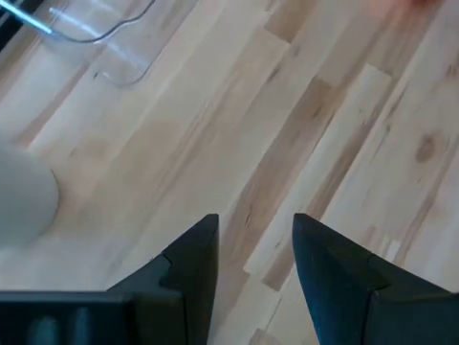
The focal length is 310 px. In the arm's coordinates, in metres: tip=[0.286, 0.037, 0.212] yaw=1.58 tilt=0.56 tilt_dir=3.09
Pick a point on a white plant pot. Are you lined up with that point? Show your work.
White plant pot: pixel (10, 211)
Where the gripper would land: (235, 238)
Error right in the image ≈ -0.177 m
Error up in the image ≈ 0.020 m
Image right, in the arm's axes = (cos(yaw), sin(yaw)) = (cos(1.58), sin(1.58)) = (-0.009, 1.000)
Image up, in the arm's axes = (-sin(yaw), cos(yaw)) = (-1.000, -0.009)
Move = error right * image right + error up * image up = -0.177 * (-0.009, 1.000) + 0.020 * (-1.000, -0.009) = (-0.018, -0.177) m
New position = tip + move = (0.286, 0.037) + (-0.018, -0.177) = (0.268, -0.140) m
Distance to move = sqrt((-0.018)^2 + (-0.177)^2) = 0.178 m
Lined up (within 0.02 m)? 0.178 >= 0.02, so no
